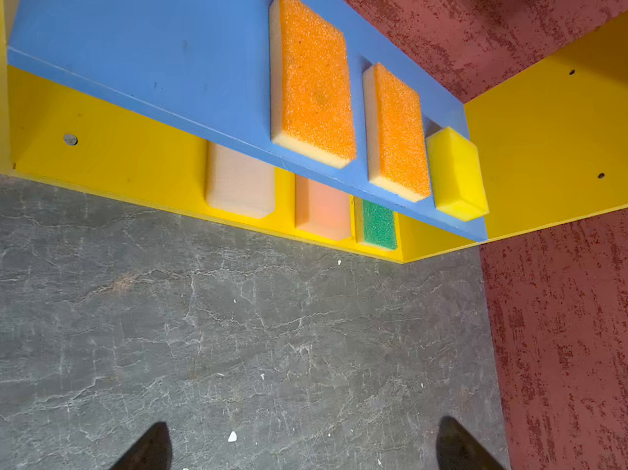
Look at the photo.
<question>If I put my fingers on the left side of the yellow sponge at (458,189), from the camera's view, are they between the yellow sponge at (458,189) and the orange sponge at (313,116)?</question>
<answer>yes</answer>
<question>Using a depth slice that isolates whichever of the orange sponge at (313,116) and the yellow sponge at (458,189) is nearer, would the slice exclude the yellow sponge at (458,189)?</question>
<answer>yes</answer>
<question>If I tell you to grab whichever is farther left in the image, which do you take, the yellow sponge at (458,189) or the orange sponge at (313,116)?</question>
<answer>the orange sponge</answer>
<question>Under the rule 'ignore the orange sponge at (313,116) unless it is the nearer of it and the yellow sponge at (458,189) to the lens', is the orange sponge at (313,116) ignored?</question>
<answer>no</answer>
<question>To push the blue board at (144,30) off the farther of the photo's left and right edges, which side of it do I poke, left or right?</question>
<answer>left</answer>
